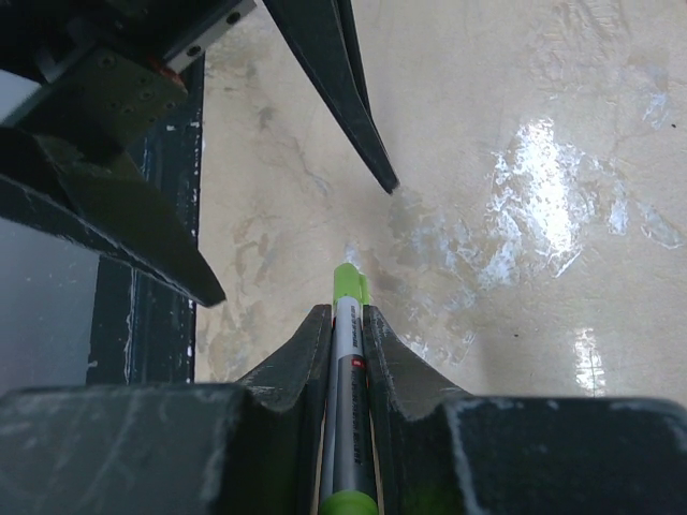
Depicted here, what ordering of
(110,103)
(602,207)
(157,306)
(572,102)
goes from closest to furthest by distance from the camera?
(110,103), (602,207), (572,102), (157,306)

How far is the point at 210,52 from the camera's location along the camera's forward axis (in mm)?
418

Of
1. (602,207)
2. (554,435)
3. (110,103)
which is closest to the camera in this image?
(554,435)

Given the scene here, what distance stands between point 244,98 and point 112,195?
267mm

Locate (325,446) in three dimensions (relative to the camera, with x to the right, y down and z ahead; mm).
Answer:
(-6, 41, 94)

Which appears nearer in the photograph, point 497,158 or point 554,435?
point 554,435

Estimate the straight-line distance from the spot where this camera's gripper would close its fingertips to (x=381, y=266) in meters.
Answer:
0.15

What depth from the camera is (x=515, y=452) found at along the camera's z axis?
0.101 ft

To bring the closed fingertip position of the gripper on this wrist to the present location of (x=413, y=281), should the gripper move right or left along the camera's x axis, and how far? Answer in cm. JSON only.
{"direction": "right", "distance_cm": 4.2}

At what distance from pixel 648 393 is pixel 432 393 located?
0.21m

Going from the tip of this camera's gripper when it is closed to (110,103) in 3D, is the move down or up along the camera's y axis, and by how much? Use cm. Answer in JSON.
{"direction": "up", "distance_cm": 7.0}

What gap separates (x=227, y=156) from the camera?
1.231 ft

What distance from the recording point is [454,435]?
0.114 feet

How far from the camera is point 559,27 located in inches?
11.24

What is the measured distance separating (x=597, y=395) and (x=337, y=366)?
182 millimetres

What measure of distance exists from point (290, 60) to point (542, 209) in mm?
254

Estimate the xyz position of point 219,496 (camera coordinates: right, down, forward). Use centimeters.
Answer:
(-1.1, 1.9, 3.4)

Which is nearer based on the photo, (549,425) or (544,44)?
(549,425)

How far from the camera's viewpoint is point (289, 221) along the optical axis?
0.33 meters

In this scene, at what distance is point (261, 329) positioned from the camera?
31.9 centimetres

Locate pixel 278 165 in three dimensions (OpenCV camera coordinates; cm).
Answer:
(-6.1, -8.2, 35.0)

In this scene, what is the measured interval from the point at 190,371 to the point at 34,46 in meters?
0.26

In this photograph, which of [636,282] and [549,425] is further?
[636,282]

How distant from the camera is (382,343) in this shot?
0.345ft

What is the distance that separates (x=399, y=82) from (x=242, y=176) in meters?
0.15

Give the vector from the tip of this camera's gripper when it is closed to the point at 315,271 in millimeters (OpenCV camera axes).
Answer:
(-26, -12, 164)

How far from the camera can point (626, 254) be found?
23.8 centimetres
